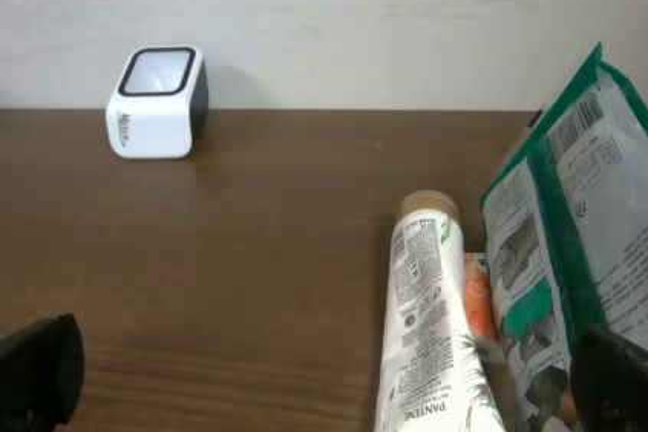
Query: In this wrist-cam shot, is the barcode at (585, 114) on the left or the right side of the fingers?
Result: Right
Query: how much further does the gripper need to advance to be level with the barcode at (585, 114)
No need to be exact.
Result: 0.19 meters
